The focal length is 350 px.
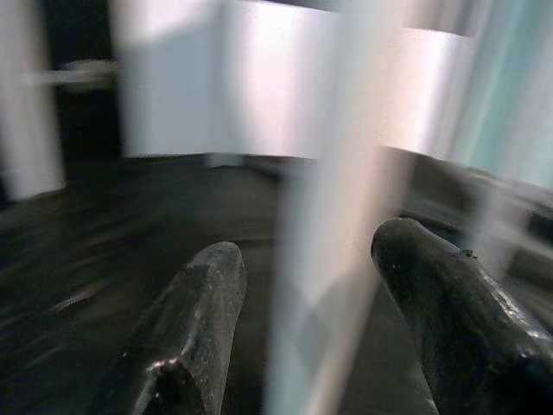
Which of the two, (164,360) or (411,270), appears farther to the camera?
(411,270)

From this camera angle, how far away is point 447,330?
6.6 cm

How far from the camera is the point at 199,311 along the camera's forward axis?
2.64 inches

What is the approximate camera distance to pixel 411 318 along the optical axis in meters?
0.080

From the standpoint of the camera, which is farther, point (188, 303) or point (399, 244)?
point (399, 244)

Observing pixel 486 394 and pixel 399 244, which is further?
pixel 399 244

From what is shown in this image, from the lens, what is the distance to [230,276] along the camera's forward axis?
0.084 meters

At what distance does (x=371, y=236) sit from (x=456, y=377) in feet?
0.187

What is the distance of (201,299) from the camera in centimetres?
7.0

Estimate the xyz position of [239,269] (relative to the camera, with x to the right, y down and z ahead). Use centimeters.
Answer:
(-1.1, 1.6, 9.4)

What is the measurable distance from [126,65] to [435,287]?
2.567 feet

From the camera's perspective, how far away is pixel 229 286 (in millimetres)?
83

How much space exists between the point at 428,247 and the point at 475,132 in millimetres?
933

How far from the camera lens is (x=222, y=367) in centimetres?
7.5

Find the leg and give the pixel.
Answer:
[333, 242]

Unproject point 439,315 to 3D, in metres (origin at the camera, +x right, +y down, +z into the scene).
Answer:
(0.032, 0.021, 0.069)

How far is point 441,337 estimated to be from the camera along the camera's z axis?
0.222 ft
